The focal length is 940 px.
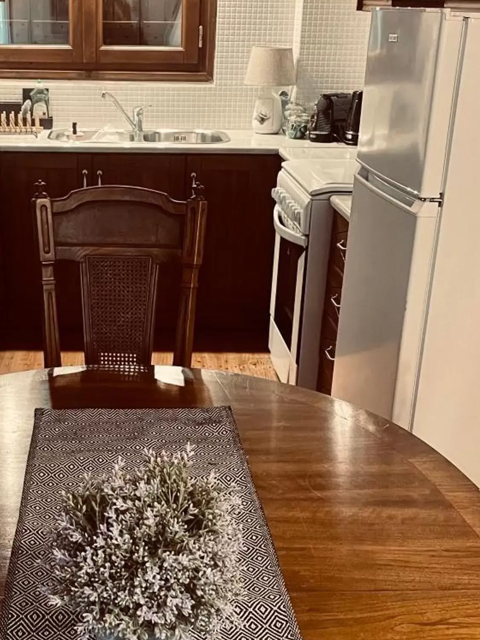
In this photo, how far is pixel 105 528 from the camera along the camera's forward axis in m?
0.93

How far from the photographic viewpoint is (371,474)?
5.23ft

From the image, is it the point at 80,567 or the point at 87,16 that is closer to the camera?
the point at 80,567

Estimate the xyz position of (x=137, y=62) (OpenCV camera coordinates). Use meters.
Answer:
(-0.53, -1.32, 4.85)

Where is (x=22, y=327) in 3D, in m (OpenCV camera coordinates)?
(-1.06, 0.04, 4.48)

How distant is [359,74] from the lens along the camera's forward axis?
490cm

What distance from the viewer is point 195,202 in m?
2.09

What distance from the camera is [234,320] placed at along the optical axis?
15.1 ft

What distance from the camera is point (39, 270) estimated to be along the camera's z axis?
4422 millimetres

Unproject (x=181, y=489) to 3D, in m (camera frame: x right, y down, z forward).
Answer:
(-0.06, 0.18, 1.00)

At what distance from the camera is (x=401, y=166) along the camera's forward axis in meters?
2.58

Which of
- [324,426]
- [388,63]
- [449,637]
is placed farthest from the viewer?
[388,63]

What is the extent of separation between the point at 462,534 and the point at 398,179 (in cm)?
138

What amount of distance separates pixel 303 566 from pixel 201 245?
97cm

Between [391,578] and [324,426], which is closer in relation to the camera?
[391,578]

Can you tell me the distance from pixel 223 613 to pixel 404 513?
1.94 ft

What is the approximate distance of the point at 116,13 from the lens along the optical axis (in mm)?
4805

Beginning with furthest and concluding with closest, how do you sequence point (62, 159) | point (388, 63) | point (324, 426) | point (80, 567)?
point (62, 159)
point (388, 63)
point (324, 426)
point (80, 567)

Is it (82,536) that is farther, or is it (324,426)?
(324,426)

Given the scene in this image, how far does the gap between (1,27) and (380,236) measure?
286cm

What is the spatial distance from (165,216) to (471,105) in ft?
2.62

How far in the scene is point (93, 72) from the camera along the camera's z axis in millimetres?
4827

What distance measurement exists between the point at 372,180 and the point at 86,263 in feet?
3.44
